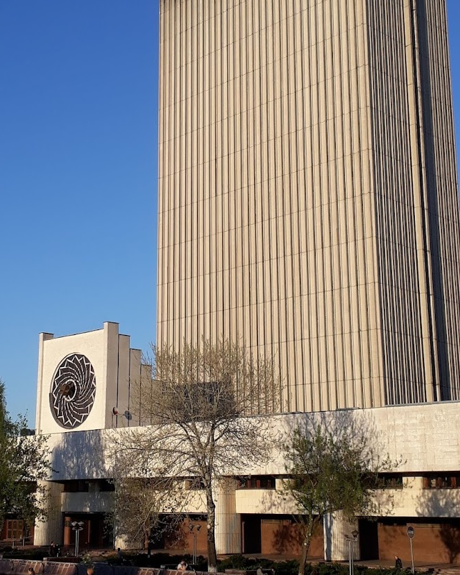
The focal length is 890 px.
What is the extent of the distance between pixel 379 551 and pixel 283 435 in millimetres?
8595

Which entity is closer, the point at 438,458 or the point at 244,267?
the point at 438,458

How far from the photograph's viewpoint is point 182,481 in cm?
4942

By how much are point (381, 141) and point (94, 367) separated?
29643 mm

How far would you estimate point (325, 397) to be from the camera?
6921 cm

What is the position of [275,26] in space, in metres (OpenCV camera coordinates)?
(4.08, -23.19, 78.51)

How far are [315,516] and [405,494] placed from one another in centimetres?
1004

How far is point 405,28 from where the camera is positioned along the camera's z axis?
75.2 m

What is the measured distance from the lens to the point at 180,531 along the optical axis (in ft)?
208

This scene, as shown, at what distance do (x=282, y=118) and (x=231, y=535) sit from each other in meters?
35.6

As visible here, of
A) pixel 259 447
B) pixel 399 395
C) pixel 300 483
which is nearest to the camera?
pixel 300 483

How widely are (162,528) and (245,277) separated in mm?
25163

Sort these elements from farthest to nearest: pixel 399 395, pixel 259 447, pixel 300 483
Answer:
1. pixel 399 395
2. pixel 259 447
3. pixel 300 483

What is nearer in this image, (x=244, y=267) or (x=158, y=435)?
(x=158, y=435)

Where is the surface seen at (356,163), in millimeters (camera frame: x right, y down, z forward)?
(9922, -9776, 70449)

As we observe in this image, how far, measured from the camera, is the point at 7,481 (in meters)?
56.5

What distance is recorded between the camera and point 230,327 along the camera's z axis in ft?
257

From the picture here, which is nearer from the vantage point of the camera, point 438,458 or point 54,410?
point 438,458

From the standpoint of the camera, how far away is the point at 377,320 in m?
67.2

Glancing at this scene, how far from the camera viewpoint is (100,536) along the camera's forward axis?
70498mm

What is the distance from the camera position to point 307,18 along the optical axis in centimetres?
7583

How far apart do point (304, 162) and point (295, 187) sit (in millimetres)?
2219

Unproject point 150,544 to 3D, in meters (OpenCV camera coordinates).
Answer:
(-5.64, 18.26, 64.24)
